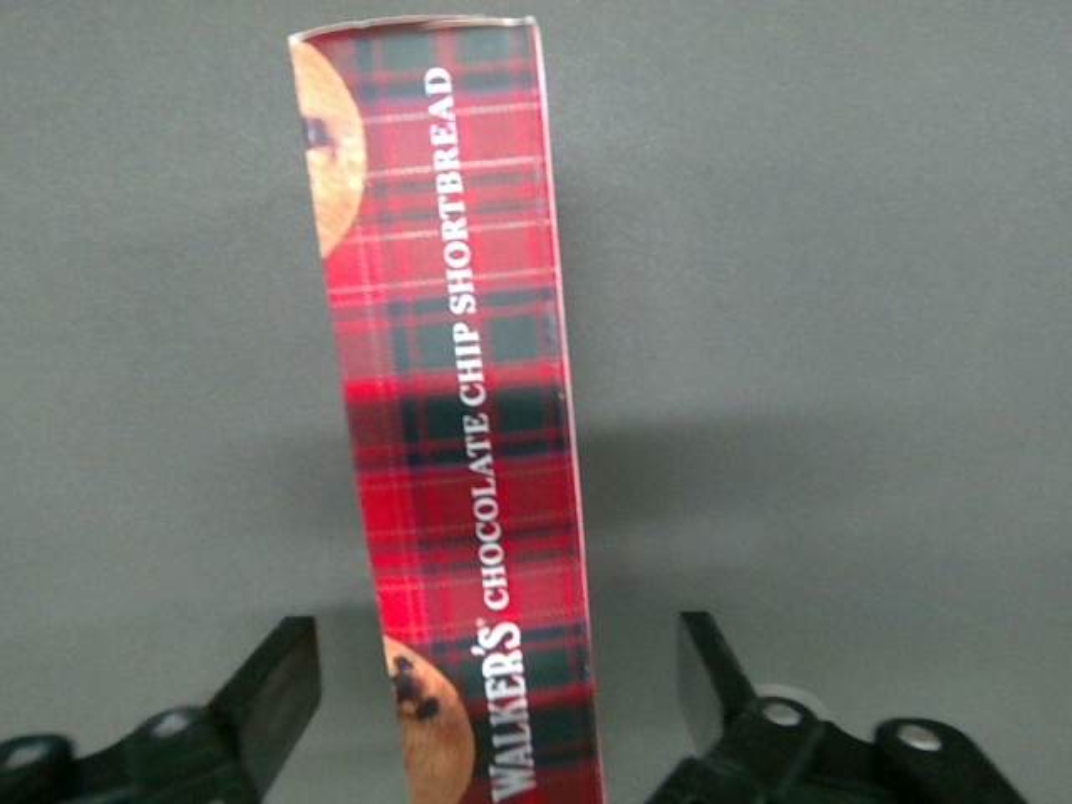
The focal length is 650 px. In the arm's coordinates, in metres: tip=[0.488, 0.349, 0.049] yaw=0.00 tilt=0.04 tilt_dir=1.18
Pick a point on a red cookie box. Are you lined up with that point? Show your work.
Red cookie box: at (461, 419)
Where the gripper would land: (492, 618)
Error right in the image ≈ -0.003 m
Error up in the image ≈ 0.056 m
Image right, in the arm's axes = (cos(yaw), sin(yaw)) = (cos(0.00), sin(0.00)) = (1.000, 0.000)
Image up, in the arm's axes = (-sin(yaw), cos(yaw)) = (0.000, 1.000)
Move = error right · image right + error up · image up = -0.003 · (1.000, 0.000) + 0.056 · (0.000, 1.000) = (-0.003, 0.056) m
New position = tip + move = (0.488, 0.349) + (-0.003, 0.056) = (0.485, 0.405) m
Length of the move = √((-0.003)² + 0.056²) = 0.056 m
Lined up (within 0.02 m)? 0.056 ≥ 0.02, so no
